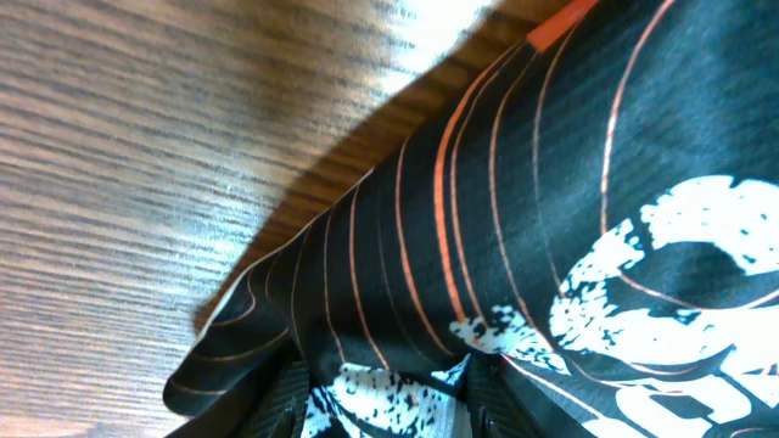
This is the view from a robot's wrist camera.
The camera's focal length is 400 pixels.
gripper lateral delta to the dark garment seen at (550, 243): 0.03 m right.
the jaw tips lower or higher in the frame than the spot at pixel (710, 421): Higher.
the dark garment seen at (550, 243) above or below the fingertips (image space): Above.
